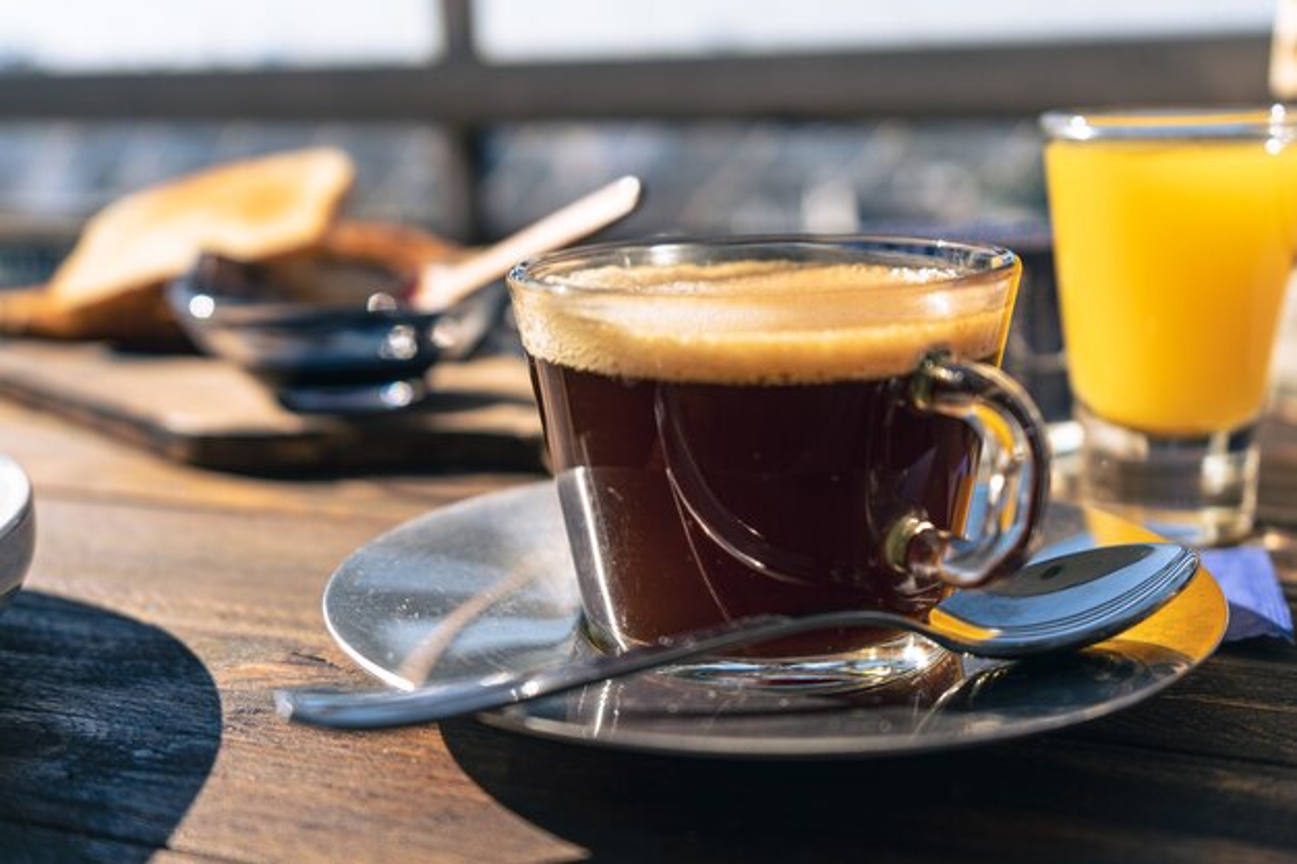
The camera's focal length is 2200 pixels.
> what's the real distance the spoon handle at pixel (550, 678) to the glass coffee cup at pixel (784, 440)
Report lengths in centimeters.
around 5.4 centimeters
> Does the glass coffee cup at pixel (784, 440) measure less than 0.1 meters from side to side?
yes
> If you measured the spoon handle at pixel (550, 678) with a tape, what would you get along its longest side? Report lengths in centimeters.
around 8.6 centimeters
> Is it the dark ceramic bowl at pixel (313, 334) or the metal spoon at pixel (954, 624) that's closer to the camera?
the metal spoon
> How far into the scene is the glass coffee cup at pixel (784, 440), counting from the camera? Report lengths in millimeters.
around 327 millimeters
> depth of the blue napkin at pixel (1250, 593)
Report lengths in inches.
around 14.7 inches
